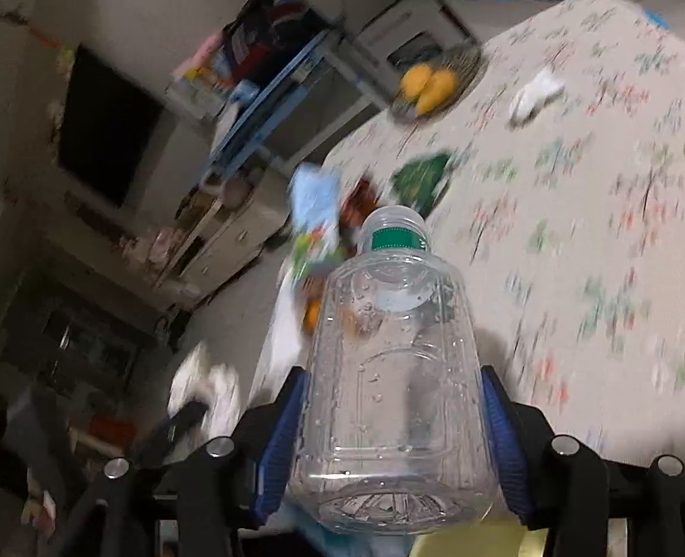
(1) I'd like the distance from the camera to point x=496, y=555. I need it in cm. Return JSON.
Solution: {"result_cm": 37.3}
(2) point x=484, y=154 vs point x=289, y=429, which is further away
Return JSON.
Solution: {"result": "point x=484, y=154"}
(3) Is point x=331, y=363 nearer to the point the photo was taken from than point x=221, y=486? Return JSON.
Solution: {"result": false}
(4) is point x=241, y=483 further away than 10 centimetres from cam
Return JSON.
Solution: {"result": false}
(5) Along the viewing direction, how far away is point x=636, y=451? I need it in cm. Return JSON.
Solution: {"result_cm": 10.1}
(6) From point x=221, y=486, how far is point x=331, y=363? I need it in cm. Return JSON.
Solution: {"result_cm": 5.0}
